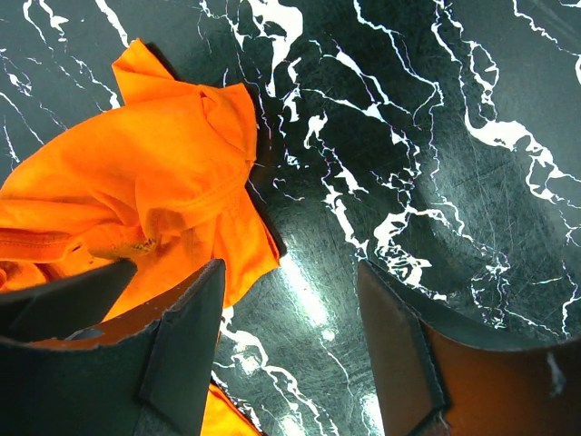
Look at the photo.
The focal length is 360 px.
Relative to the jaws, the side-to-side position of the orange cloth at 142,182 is 4 inches left.
